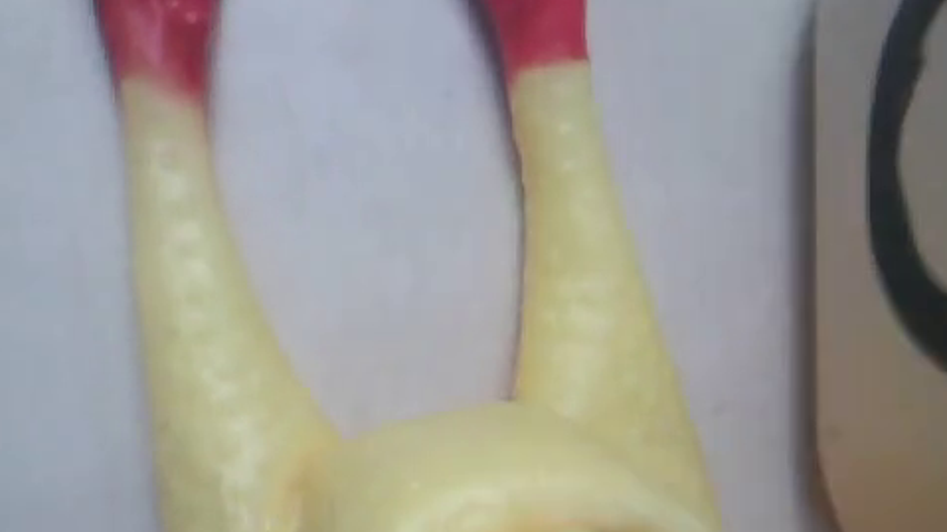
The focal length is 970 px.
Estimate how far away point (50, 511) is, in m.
0.14
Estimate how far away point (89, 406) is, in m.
0.14
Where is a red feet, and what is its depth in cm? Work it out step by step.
Location: (157, 20)
Edge pixels: (103, 38), (214, 38)
Span in pixels = 214 - 103 = 111 px
Actual span ≈ 1.5 cm
Distance = focal length * actual span / span in pixels = 970 * 1.5 / 111 = 13.1 cm
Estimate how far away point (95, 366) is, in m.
0.14
